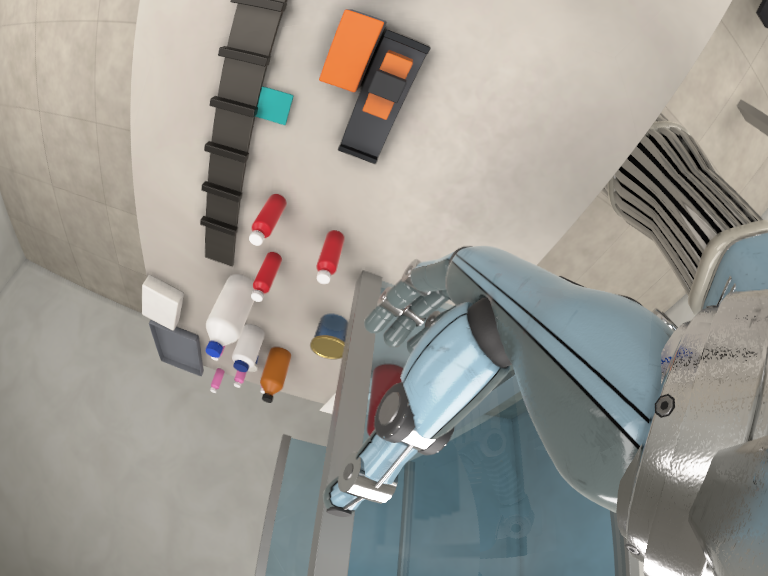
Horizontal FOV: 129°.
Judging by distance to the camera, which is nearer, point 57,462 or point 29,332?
point 57,462

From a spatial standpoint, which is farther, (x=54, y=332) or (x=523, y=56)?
(x=54, y=332)

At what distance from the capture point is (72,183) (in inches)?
61.38

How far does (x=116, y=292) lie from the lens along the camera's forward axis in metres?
2.366

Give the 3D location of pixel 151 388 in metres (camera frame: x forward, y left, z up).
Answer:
(2.204, 1.853, -0.801)

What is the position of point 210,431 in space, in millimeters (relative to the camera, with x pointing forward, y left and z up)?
(2222, 1327, -1097)

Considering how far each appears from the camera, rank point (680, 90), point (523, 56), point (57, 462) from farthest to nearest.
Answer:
1. point (57, 462)
2. point (680, 90)
3. point (523, 56)

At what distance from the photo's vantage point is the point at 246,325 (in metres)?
0.980

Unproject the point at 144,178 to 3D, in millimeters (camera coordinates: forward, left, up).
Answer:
(625, 552, 253)

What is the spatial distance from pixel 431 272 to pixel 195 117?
2.000 feet

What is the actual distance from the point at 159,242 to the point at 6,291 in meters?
3.332

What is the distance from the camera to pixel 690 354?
0.041m

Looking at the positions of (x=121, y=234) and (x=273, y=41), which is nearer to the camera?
(x=273, y=41)

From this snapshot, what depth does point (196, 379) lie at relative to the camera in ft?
7.971

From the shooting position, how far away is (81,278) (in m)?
2.284

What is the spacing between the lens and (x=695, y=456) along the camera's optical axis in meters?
0.029

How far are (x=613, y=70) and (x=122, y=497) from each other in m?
3.137

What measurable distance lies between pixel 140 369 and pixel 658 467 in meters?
3.075

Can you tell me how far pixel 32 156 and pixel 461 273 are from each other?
9.760ft

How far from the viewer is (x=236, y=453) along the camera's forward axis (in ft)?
7.227

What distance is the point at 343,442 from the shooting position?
1.680 feet

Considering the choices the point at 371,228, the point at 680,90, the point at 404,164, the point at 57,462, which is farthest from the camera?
the point at 57,462

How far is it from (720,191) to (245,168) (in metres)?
0.984
